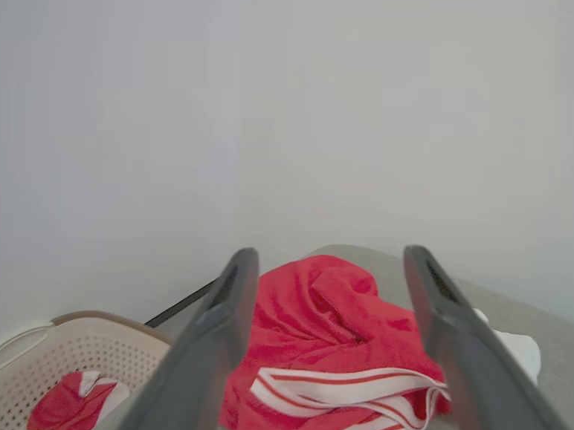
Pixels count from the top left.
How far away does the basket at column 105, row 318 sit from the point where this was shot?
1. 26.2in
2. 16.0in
1. 26.2in
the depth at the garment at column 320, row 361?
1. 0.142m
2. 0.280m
2. 0.280m
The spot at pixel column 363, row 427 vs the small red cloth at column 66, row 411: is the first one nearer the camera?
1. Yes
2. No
1. Yes
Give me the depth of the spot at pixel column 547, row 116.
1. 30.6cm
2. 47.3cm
2. 47.3cm
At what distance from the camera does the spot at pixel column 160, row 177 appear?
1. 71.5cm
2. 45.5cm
1. 71.5cm
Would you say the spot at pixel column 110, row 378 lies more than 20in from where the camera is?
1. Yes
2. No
1. Yes
